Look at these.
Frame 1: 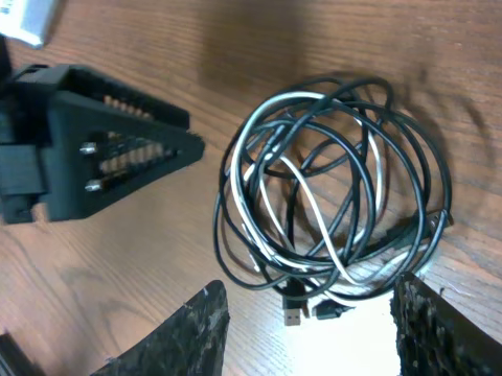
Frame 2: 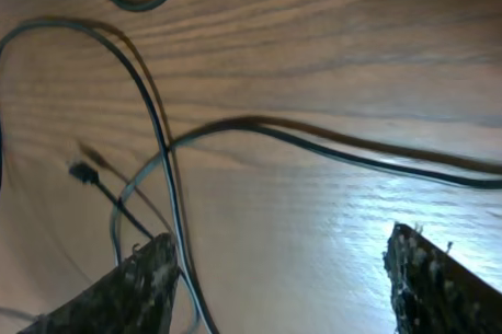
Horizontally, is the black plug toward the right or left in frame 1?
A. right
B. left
A
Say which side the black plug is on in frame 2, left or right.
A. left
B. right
A
